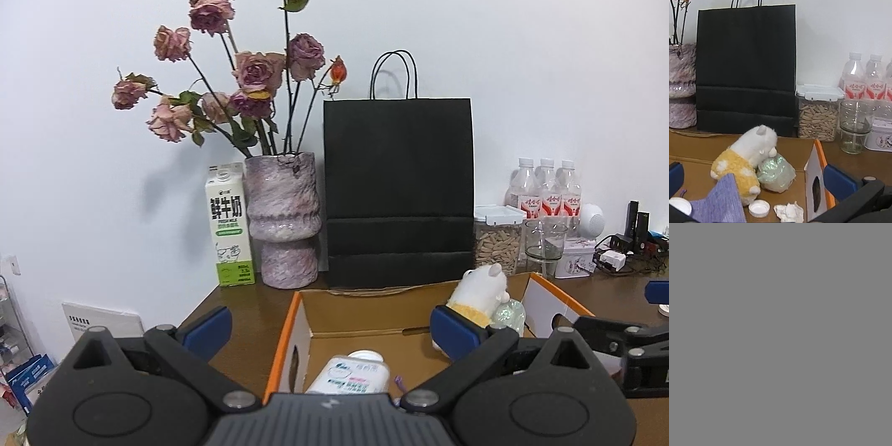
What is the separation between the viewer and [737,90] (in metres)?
0.514

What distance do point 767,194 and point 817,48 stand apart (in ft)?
1.353

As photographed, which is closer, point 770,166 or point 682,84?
point 770,166

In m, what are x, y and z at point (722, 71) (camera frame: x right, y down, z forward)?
(-0.142, -0.100, 0.507)

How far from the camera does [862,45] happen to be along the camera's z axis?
1.817 feet

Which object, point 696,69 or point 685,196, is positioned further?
point 696,69

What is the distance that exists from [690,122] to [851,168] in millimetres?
445

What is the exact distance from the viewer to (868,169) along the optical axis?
1.358 feet

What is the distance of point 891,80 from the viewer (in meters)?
0.534

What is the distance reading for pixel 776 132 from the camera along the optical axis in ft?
1.731

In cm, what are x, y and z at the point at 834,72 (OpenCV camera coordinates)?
(15.4, -10.8, 58.7)

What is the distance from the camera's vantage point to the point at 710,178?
1.173 ft

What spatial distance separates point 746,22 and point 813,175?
1.193ft

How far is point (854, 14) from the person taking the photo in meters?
0.530

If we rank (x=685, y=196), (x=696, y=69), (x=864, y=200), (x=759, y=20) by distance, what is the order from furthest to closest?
(x=696, y=69) > (x=759, y=20) > (x=685, y=196) > (x=864, y=200)

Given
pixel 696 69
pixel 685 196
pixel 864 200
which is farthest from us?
pixel 696 69

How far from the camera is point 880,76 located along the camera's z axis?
21.65 inches

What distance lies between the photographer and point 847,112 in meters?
0.502

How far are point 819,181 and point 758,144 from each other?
10.6cm

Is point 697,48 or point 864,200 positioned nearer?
point 864,200

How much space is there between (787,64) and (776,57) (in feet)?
0.095

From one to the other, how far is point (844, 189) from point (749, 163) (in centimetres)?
22.6

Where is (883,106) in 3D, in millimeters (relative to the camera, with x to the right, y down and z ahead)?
(281, -16, 537)
